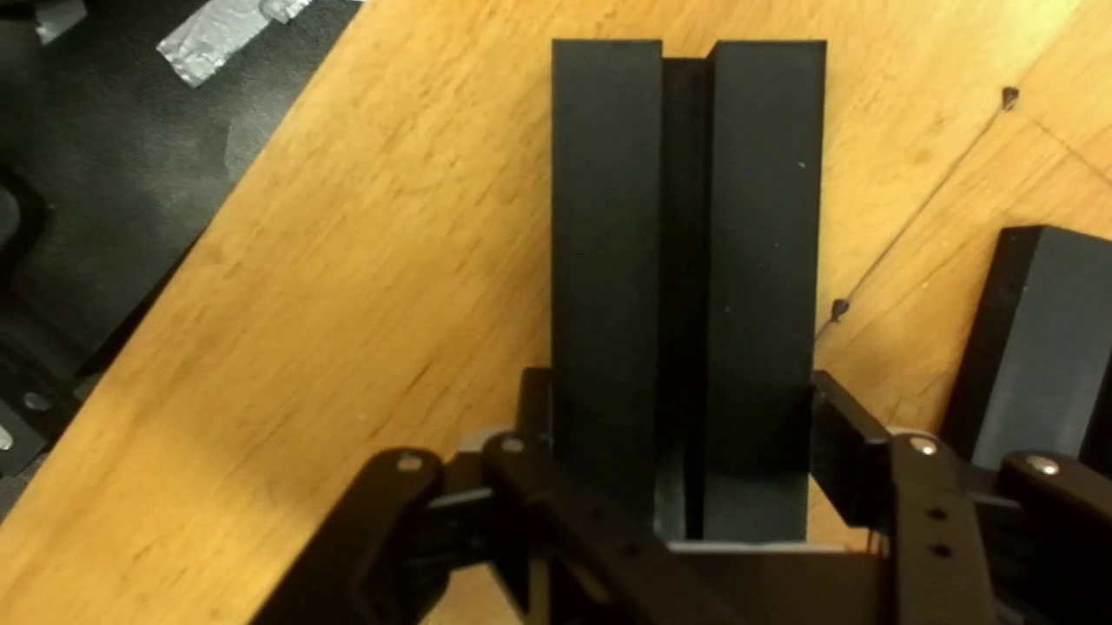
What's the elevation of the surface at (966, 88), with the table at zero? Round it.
Its height is 0 cm.
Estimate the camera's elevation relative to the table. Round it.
It's 17 cm up.
